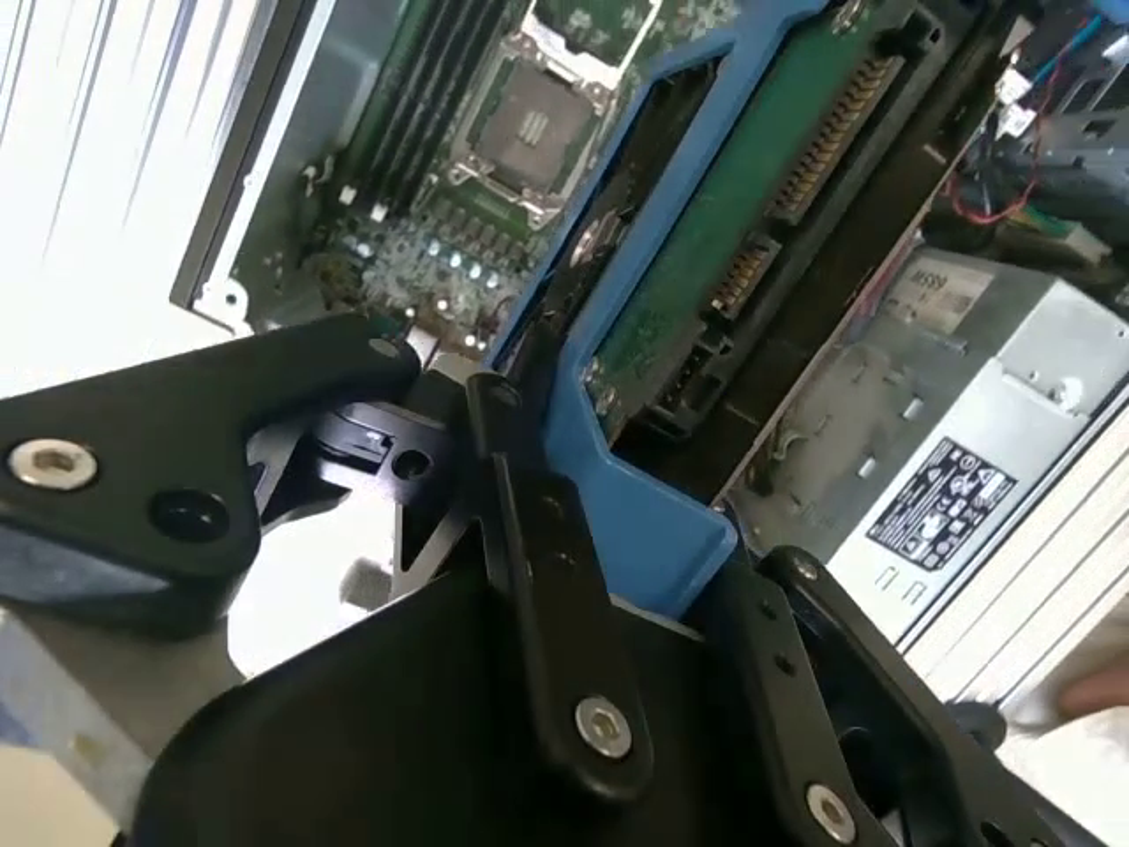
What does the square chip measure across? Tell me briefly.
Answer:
Probably around 61 mm.
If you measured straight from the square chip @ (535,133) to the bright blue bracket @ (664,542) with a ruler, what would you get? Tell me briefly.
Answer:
Roughly 372 mm in a straight line.
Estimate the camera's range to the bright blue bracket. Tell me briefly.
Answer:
112 mm from the camera.
